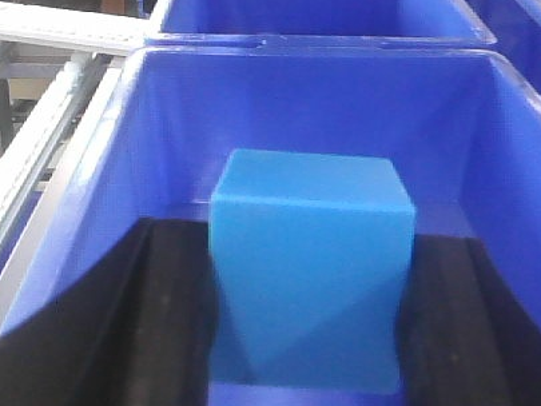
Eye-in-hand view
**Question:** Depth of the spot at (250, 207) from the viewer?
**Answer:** 11.4 centimeters

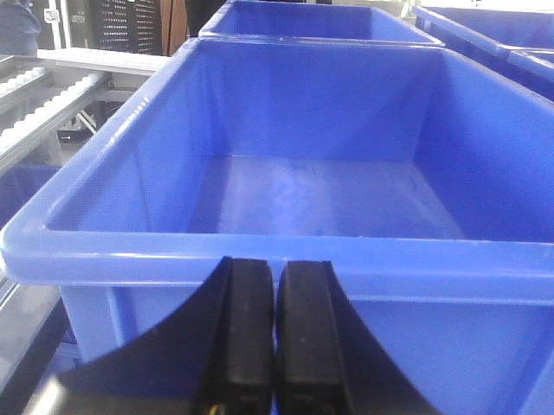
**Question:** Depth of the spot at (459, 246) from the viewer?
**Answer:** 18.2 centimeters

